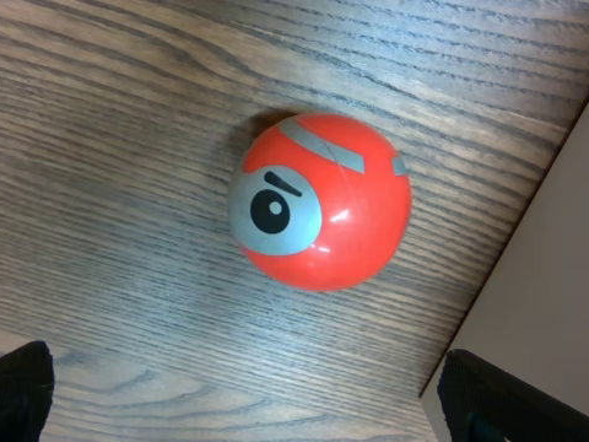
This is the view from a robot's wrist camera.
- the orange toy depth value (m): 0.107
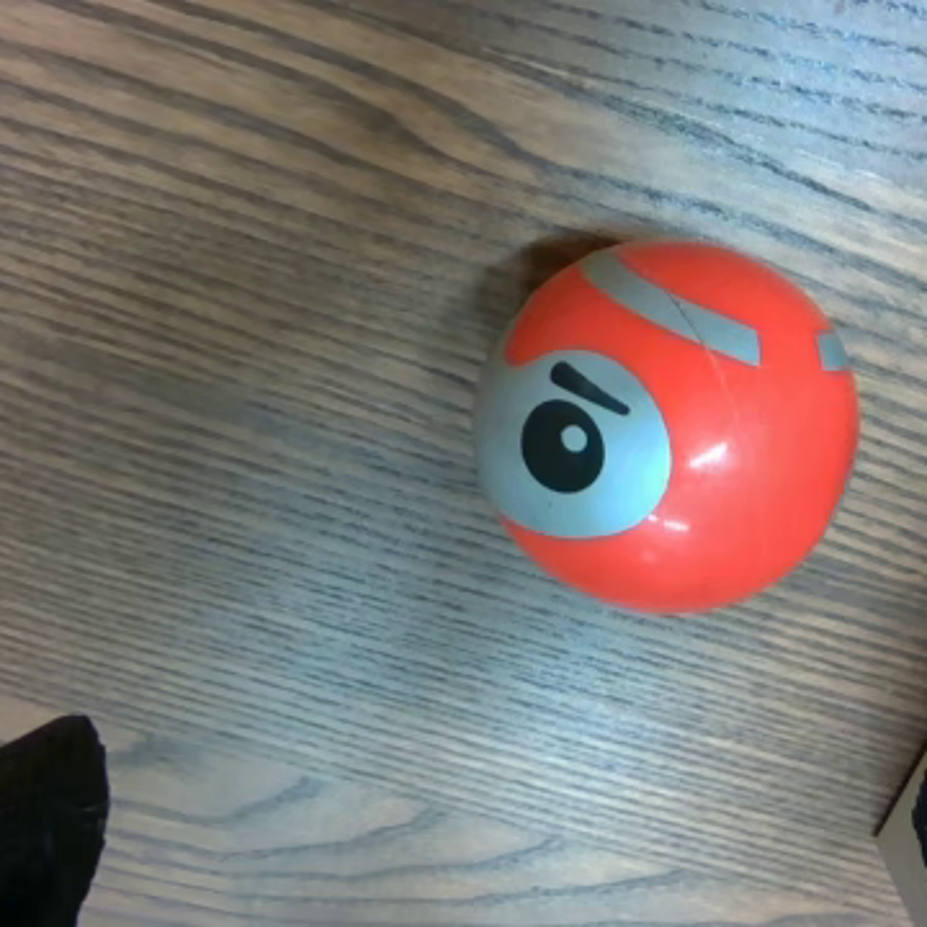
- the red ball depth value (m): 0.107
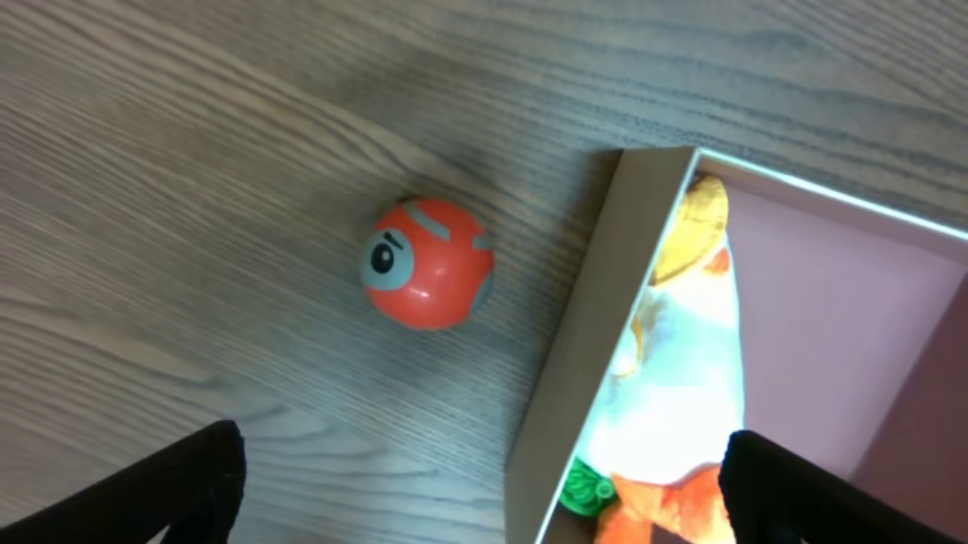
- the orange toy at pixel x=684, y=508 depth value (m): 0.197
